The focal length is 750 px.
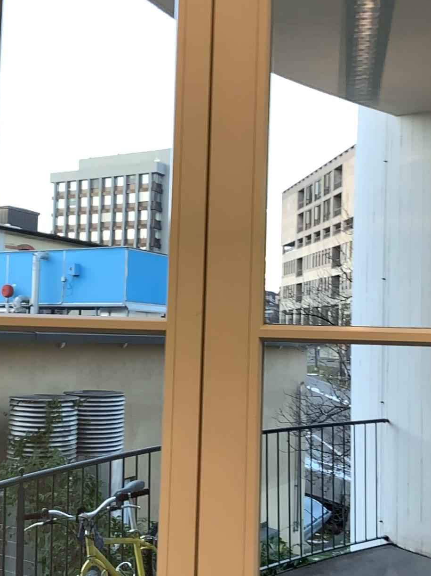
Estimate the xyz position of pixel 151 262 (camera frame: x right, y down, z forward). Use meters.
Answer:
(-0.30, -0.12, 3.48)

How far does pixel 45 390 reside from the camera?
2519 millimetres

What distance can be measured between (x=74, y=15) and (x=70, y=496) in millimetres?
1726

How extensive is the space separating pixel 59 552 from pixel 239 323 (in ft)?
5.62

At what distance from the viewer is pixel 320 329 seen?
1.28m

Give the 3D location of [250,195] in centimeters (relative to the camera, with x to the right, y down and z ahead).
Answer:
(6, -16, 132)

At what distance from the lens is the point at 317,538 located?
268 cm

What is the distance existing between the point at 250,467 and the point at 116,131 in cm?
217

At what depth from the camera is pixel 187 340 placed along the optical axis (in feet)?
4.31

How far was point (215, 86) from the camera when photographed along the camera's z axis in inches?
52.9

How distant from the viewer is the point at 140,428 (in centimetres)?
352

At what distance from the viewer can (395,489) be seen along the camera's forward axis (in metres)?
3.13

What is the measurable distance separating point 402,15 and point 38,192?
263cm

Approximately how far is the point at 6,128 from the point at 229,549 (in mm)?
1447

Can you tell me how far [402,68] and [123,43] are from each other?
2.27 meters

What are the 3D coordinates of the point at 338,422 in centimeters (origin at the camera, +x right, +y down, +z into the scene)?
(44, 48, 272)

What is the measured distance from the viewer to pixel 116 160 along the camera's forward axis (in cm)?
320

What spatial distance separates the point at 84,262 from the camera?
2853mm
